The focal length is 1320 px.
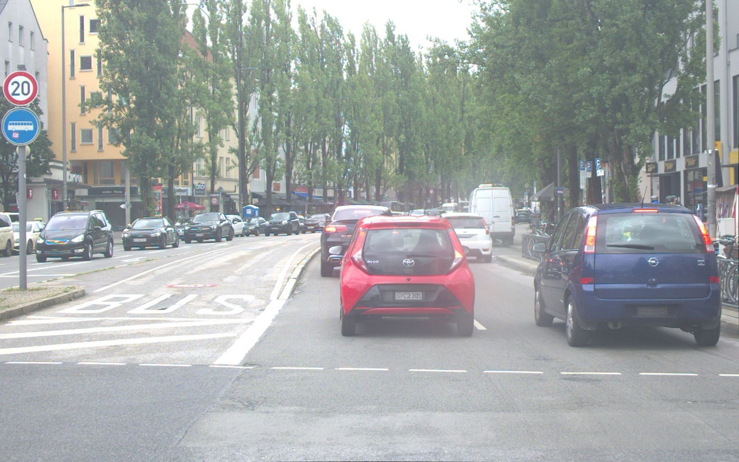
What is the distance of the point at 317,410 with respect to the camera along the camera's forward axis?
10062mm

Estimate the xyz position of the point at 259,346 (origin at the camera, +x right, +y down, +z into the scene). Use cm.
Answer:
(-122, 135, 1500)

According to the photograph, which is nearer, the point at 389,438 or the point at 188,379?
the point at 389,438

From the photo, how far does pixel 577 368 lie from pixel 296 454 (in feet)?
17.2

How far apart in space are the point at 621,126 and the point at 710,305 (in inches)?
1456

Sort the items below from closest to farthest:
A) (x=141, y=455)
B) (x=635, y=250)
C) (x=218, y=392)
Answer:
1. (x=141, y=455)
2. (x=218, y=392)
3. (x=635, y=250)

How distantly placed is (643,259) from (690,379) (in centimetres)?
209

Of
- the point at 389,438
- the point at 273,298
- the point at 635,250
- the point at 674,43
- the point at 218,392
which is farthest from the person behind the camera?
the point at 674,43

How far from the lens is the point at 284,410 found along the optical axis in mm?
10187

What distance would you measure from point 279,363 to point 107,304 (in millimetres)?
8439

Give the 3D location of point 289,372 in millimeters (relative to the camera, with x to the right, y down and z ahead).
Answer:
(-737, 1386, 12567)

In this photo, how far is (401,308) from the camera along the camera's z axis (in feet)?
49.7

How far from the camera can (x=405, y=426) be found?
947 centimetres

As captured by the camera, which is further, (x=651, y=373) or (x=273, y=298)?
(x=273, y=298)

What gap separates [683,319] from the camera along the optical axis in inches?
544

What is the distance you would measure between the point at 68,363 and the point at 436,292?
14.3ft

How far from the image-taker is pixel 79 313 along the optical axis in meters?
19.4

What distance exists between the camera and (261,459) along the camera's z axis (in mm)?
8123

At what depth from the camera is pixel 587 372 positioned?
1263 cm

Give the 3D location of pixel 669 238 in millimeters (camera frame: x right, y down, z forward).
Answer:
(3513, 141, 15328)

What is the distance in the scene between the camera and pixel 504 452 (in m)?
8.41

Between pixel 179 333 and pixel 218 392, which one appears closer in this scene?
pixel 218 392

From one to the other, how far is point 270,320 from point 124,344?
12.0 ft
